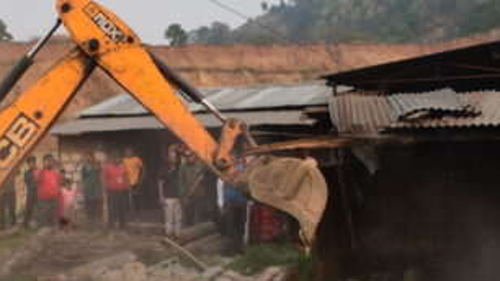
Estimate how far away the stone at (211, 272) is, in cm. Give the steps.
Edge pixels: (202, 277), (222, 267)
Physical size: about 33.1 cm
Size in pixels = sqrt((222 - 202)^2 + (277 - 267)^2) = 22 px
Focal length: about 610 px
Distance from the camera = focal length * physical size / size in pixels = 610 * 33.1 / 22 = 917.8 cm
